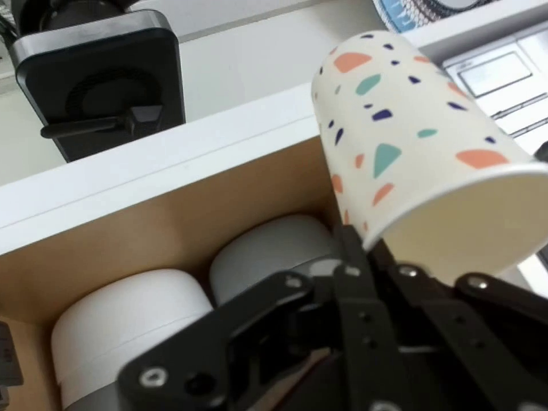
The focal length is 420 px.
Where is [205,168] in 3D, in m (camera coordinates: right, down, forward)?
(-0.053, -0.029, 0.325)

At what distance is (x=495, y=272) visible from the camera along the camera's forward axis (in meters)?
0.18

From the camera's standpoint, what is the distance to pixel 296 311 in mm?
117

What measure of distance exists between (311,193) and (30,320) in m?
0.32

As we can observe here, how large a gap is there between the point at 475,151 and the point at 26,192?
29.2 cm

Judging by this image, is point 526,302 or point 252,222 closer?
point 526,302

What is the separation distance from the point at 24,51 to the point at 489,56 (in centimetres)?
44.7

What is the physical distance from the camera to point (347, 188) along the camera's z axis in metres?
0.17

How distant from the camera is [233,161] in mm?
331

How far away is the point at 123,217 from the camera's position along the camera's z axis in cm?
32.0

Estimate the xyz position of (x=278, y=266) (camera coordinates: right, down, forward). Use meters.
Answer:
(0.005, 0.070, 0.478)

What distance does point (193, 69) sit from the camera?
0.78m

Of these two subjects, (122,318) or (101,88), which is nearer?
(122,318)

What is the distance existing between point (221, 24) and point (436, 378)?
0.83 m

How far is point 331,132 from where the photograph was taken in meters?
0.19

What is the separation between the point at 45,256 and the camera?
1.031ft

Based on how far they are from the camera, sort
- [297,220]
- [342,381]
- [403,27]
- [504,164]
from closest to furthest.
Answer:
1. [342,381]
2. [504,164]
3. [297,220]
4. [403,27]

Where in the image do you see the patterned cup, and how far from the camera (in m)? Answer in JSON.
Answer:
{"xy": [411, 122], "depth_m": 0.157}
